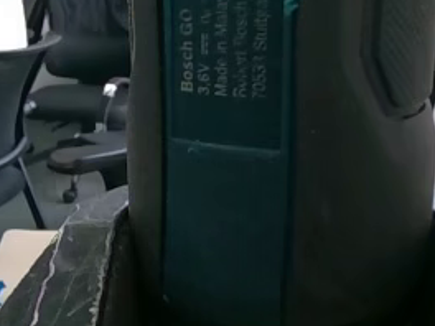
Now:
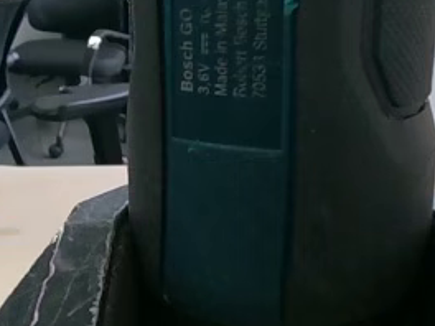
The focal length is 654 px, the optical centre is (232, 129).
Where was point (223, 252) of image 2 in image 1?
on the gripper
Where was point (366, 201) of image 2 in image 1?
on the gripper
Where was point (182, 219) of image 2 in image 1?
on the gripper
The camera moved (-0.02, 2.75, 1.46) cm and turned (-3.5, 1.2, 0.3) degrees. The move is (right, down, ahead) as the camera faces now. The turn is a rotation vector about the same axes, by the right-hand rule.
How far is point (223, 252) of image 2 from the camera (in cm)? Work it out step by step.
Match in image 1: it moves with the camera, so can't triangulate
Depth by eye ≈ 7.0 cm
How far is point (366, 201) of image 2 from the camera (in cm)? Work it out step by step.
Match in image 1: it moves with the camera, so can't triangulate
Depth by eye ≈ 6.8 cm
